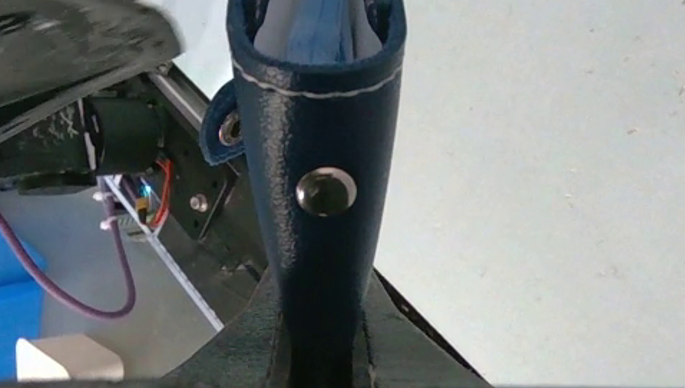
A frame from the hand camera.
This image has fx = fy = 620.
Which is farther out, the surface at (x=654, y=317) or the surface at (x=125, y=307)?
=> surface at (x=125, y=307)
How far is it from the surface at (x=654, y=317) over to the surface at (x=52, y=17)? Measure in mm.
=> 290
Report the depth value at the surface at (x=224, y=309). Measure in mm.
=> 484
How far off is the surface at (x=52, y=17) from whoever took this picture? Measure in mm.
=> 137
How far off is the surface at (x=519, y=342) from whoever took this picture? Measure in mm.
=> 345
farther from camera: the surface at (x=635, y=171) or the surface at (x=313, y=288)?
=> surface at (x=635, y=171)
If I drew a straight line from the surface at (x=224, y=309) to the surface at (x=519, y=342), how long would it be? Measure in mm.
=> 237
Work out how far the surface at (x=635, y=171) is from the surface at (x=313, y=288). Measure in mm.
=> 261
